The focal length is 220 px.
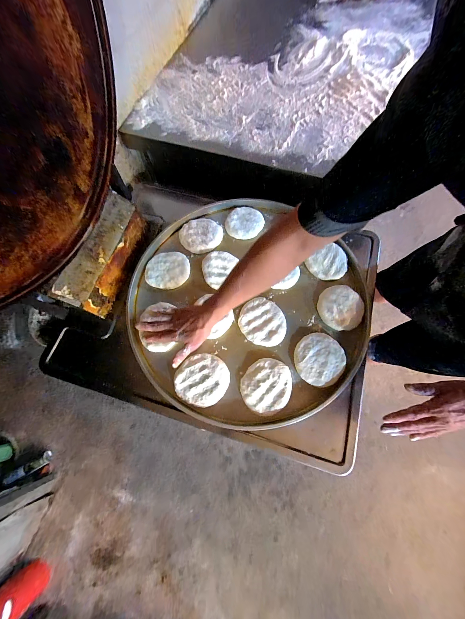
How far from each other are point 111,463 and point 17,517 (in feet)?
1.113

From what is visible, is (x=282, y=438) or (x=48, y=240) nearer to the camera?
(x=48, y=240)

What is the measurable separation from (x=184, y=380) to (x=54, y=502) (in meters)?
1.175

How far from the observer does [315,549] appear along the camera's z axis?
104.5 cm

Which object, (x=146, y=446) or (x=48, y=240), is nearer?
(x=48, y=240)

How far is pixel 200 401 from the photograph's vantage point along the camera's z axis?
0.467m

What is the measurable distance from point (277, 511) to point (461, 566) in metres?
0.960

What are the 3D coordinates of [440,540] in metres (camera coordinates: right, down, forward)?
(1.060, 1.180, 1.129)

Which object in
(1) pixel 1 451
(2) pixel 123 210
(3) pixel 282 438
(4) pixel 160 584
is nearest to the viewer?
(3) pixel 282 438

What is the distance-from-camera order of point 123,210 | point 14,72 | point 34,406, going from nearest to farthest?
point 14,72 < point 123,210 < point 34,406

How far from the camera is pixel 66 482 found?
105.5 centimetres

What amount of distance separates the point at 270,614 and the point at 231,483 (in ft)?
1.854

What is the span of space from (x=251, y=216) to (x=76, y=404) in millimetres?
1346

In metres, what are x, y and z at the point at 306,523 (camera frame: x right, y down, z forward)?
(0.359, 1.043, 1.078)

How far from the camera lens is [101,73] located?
40.9cm

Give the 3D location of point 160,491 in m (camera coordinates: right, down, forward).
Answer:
(-0.340, 0.864, 1.045)

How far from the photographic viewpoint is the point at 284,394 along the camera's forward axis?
46.8 cm

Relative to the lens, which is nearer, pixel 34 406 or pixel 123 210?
pixel 123 210

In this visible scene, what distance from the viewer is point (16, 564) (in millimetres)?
911

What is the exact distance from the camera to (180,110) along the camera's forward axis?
0.657m

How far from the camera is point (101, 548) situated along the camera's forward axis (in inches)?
37.68

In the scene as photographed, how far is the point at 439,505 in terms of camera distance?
119.9 cm

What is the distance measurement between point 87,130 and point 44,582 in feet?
4.995
